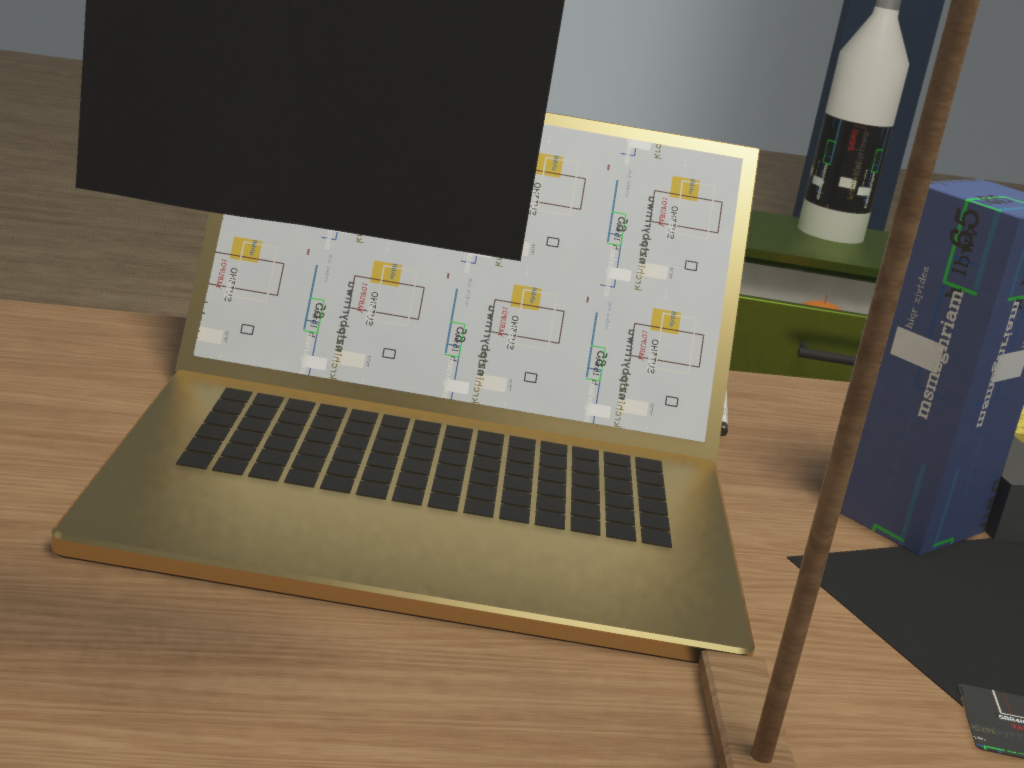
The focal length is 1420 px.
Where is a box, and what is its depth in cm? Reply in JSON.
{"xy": [947, 374], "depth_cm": 78.3}
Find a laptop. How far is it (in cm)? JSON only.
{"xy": [462, 412], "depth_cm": 86.4}
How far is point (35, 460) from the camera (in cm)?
74.7
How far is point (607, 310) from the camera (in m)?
0.881
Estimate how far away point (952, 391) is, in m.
0.782
